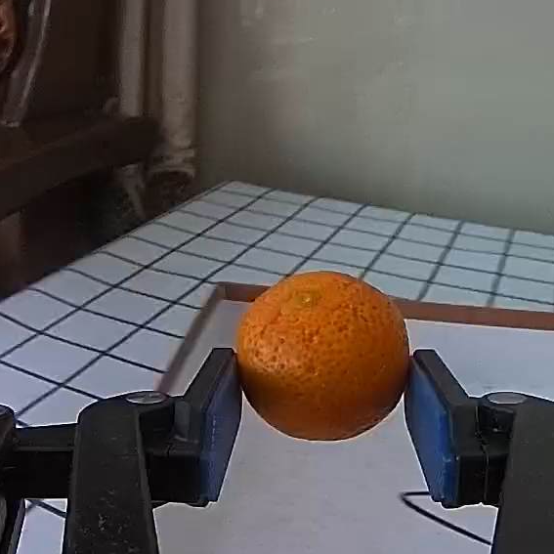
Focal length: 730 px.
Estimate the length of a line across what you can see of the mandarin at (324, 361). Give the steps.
Real size: about 3.6 cm
Opposite edges: (306, 272), (341, 440)
Apparent size = sqrt((341 - 306)^2 + (440 - 272)^2) = 172 px
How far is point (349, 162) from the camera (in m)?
0.750
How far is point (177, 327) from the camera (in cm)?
43.0
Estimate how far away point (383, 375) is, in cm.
14.1
